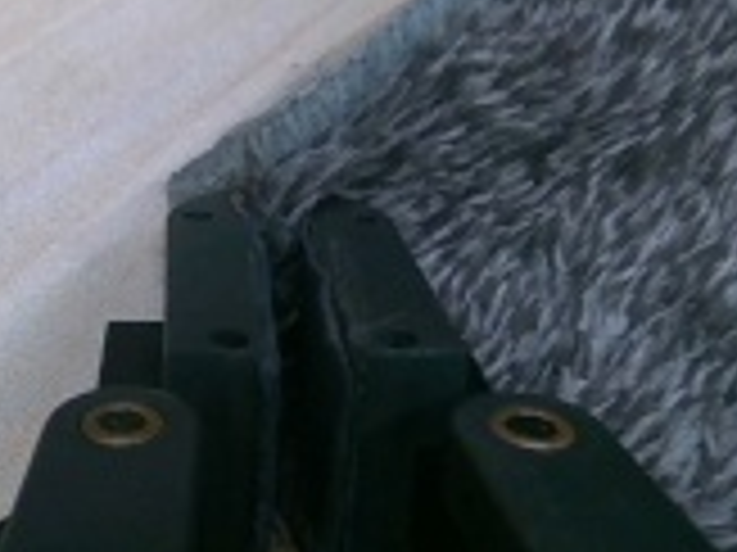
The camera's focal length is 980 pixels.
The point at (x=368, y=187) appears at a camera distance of 108 millimetres.
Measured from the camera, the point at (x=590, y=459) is 72 millimetres away.
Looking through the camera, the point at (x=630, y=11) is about 121 millimetres away.
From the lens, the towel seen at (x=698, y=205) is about 116 millimetres away.
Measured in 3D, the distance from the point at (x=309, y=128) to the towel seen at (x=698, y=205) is 45 millimetres.
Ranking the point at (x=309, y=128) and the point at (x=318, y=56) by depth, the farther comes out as the point at (x=318, y=56).
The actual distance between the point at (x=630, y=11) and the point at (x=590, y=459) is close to 67 millimetres.
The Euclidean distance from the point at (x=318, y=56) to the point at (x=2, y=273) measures 52 millimetres.
